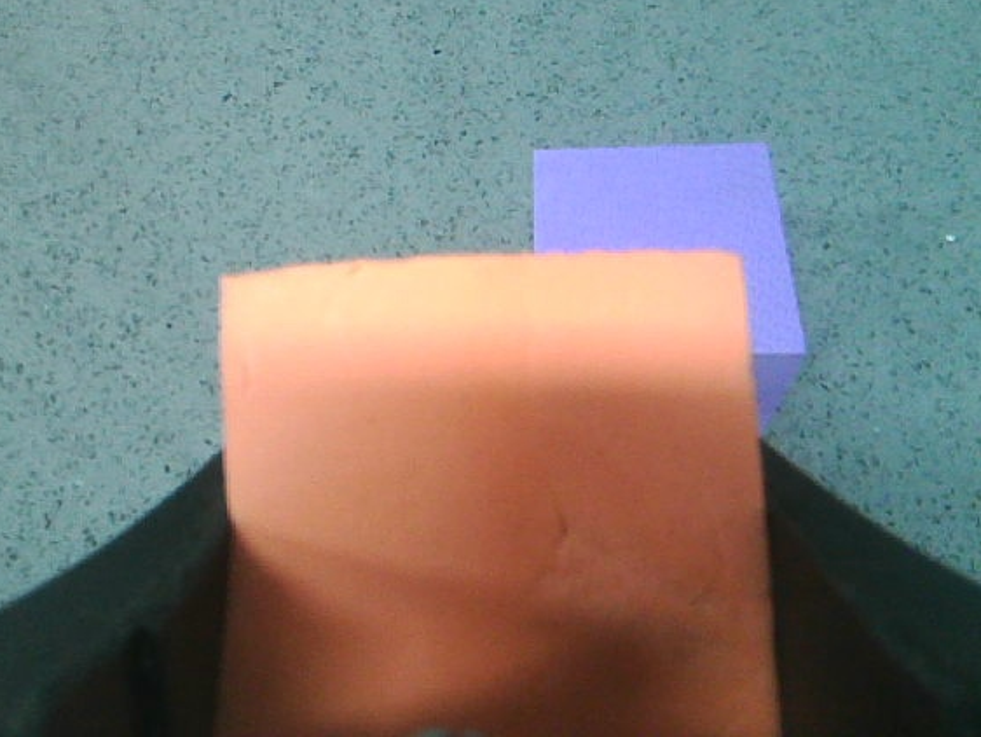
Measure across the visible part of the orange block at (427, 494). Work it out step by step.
Actual span ≈ 5.5 cm
Edge pixels: (227, 494), (761, 494)
Span in pixels = 761 - 227 = 534 px
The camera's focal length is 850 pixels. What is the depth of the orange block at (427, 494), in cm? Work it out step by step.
Distance from the camera = focal length · actual span / span in pixels = 850 · 5.5 / 534 = 8.8 cm
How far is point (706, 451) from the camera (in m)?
0.09
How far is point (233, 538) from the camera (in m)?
0.09
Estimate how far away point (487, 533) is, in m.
0.09
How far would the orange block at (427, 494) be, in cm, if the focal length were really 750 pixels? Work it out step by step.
Distance from the camera = focal length · actual span / span in pixels = 750 · 5.5 / 534 = 7.7 cm
